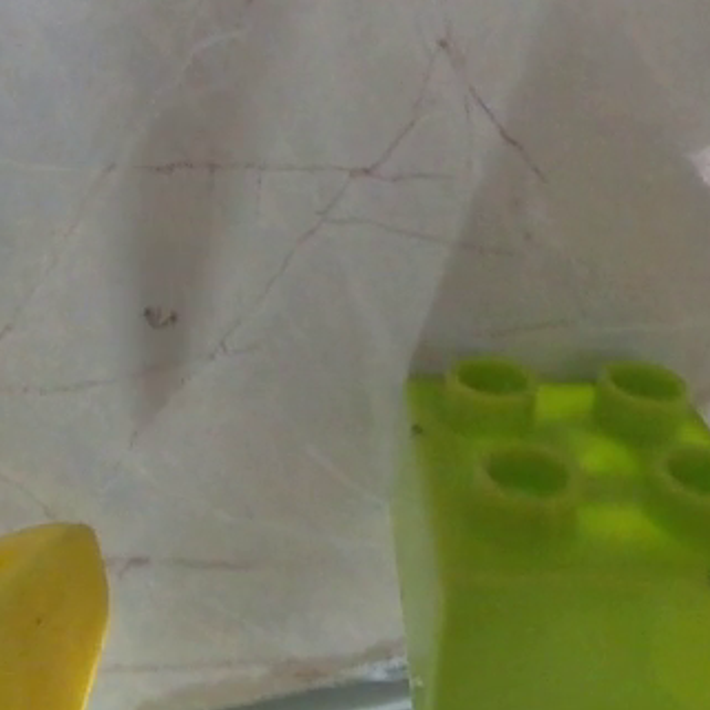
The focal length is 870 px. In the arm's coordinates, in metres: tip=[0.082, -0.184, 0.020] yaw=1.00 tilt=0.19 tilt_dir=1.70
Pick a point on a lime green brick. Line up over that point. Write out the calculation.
Lime green brick: pixel (598, 582)
Spot straight below the gripper: (432, 568)
Offset right in the image ≈ 0.009 m
Offset up in the image ≈ 0.015 m
Image right, in the arm's axes = (cos(yaw), sin(yaw)) = (cos(1.00), sin(1.00)) = (0.540, 0.841)
Image up, in the arm's axes = (-sin(yaw), cos(yaw)) = (-0.841, 0.540)
Move = offset right × image right + offset up × image up = 0.009 × (0.540, 0.841) + 0.015 × (-0.841, 0.540) = (-0.008, 0.016) m
New position = tip + move = (0.082, -0.184) + (-0.008, 0.016) = (0.074, -0.168) m
Length of the move = √((-0.008)² + 0.016²) = 0.018 m
Lined up before the move (within 0.02 m)? 0.018 < 0.02, so yes
